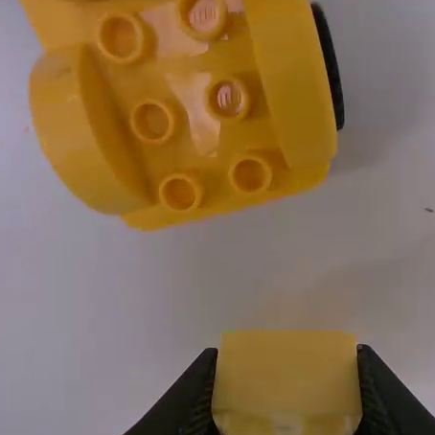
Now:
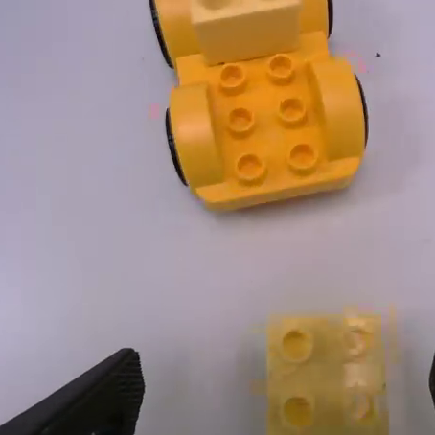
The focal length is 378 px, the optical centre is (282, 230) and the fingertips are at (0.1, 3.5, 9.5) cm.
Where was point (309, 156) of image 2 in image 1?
[260, 170]
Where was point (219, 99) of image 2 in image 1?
[116, 76]
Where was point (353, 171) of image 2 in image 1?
[322, 177]
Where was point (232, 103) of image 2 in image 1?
[135, 86]
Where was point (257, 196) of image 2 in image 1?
[197, 214]
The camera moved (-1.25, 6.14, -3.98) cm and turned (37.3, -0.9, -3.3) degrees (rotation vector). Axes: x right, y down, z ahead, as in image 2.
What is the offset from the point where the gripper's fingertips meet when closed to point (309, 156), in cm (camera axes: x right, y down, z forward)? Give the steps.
In image 1: (260, 170)
Lens distortion: small
Corrected for the turn = (260, 170) rotated by (-37.3, 0.9, 3.3) degrees = (260, 432)
Disparity in y = 432 - 156 = 276 px
Pixels from centre = 432 - 230 = 202 px
Depth = (focal length * move down - pixels from centre * move ahead) / disparity = (378 * 6.14 - 202 * (-3.98)) / 276 = (2320.92 - (-803.96)) / 276 = 3124.88 / 276 = 11.3 cm
Right of the camera = (x - centre x) * depth / focal length = (309 - 282) * 11.3 / 378 = 0.8 cm
Down from the camera = (y - centre y) * depth / focal length = (156 - 230) * 11.3 / 378 = -2.2 cm
Offset = (right, down, depth) - fingertips = (0.8, -2.2, 11.3) - (0.1, 3.5, 9.5) = (0.7, -5.7, 1.8) cm
Would the fingertips close on that exact spot? no
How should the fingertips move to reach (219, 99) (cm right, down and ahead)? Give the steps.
In image 1: (116, 76)
Lens distortion: small
Corrected for the turn = (116, 76) rotated by (-37.3, 0.9, 3.3) degrees = (132, 323)
Disparity in y = 323 - 99 = 224 px
Pixels from centre = 323 - 230 = 93 px
Depth = (focal length * move down - pixels from centre * move ahead) / disparity = (378 * 6.14 - 93 * (-3.98)) / 224 = (2320.92 - (-370.14)) / 224 = 2691.06 / 224 = 12.0 cm
Right of the camera = (x - centre x) * depth / focal length = (219 - 282) * 12.0 / 378 = -2.0 cm
Down from the camera = (y - centre y) * depth / focal length = (99 - 230) * 12.0 / 378 = -4.2 cm
Offset = (right, down, depth) - fingertips = (-2.0, -4.2, 12.0) - (0.1, 3.5, 9.5) = (-2.1, -7.7, 2.5) cm
Would the fingertips close on that exact spot? no
